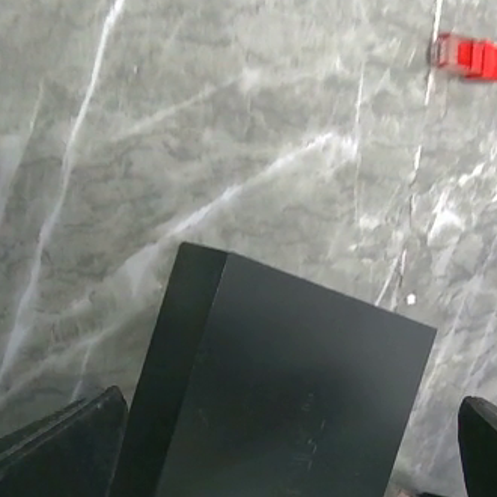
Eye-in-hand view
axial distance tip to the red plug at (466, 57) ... 5.7 inches
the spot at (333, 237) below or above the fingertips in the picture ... Above
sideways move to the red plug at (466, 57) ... Right 2.5 inches
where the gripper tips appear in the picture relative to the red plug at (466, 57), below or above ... Below
